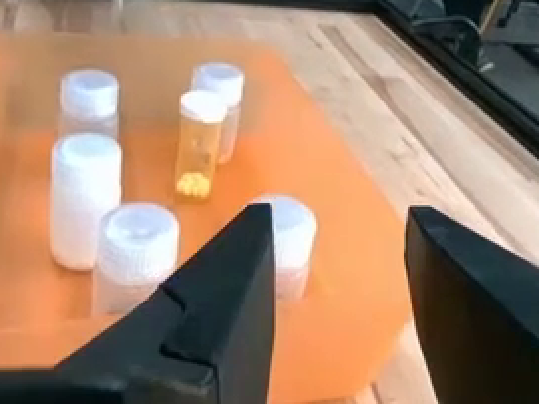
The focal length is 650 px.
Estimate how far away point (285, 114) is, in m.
0.413
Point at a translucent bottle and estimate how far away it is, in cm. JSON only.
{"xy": [203, 110], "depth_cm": 37.5}
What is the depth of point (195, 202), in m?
0.388
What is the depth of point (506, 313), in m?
0.068
